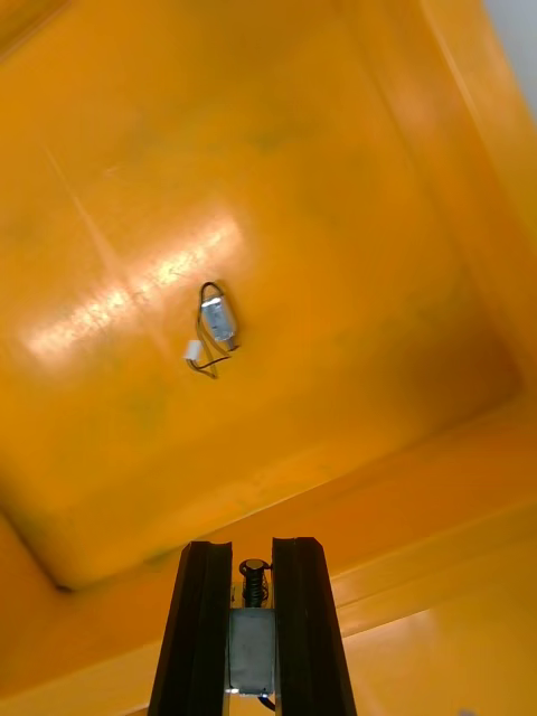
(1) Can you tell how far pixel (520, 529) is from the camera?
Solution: 6.4 in
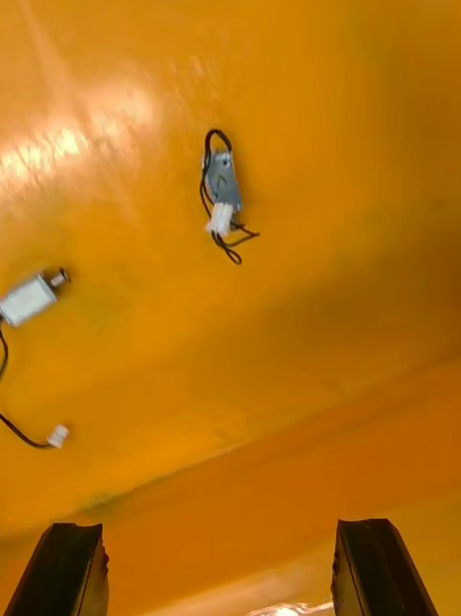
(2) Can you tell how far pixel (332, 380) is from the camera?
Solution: 8.6 in
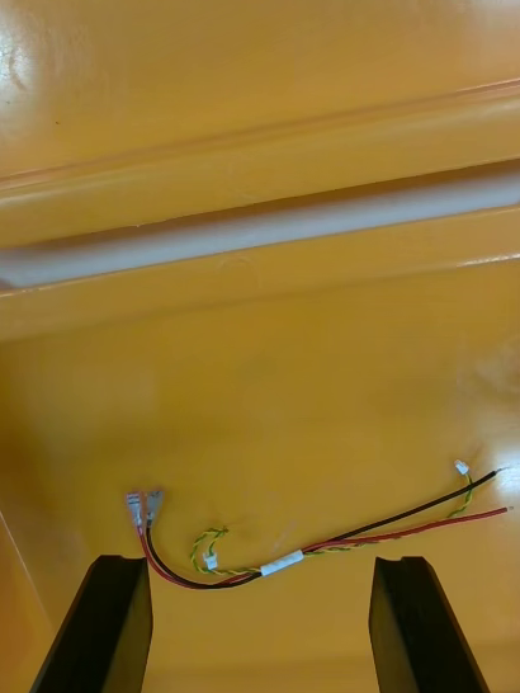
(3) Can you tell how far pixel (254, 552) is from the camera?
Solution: 10.1 in
